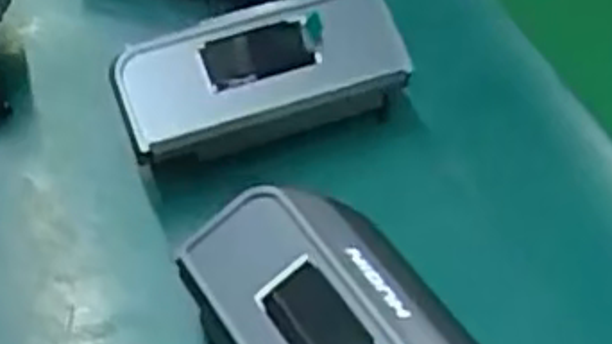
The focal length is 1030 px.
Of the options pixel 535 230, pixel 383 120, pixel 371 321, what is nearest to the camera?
pixel 371 321

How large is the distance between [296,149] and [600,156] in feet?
0.245

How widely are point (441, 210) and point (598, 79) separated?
0.687m

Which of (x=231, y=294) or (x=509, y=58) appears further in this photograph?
(x=509, y=58)

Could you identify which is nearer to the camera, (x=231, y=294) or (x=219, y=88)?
(x=231, y=294)

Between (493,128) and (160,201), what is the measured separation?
8.9cm

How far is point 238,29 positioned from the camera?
10.63 inches

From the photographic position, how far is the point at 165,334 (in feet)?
0.770

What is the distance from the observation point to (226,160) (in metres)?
0.263

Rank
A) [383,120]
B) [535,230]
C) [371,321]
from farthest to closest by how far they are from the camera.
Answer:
[383,120], [535,230], [371,321]

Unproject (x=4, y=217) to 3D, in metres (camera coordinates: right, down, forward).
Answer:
(-0.079, 0.012, 0.265)

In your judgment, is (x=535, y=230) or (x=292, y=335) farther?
(x=535, y=230)

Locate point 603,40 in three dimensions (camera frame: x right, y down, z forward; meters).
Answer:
(0.240, -0.106, 0.860)

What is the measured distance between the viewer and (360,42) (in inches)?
10.59

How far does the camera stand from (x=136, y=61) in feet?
0.867

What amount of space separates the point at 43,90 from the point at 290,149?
3.14 inches

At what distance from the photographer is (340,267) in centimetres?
20.9

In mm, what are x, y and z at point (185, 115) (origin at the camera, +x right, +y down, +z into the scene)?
(-30, -14, 258)

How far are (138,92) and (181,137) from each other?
0.057ft

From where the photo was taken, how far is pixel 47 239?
258mm

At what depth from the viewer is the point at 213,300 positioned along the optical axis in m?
0.218

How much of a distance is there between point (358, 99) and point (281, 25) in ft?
0.091

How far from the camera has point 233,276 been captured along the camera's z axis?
0.720ft
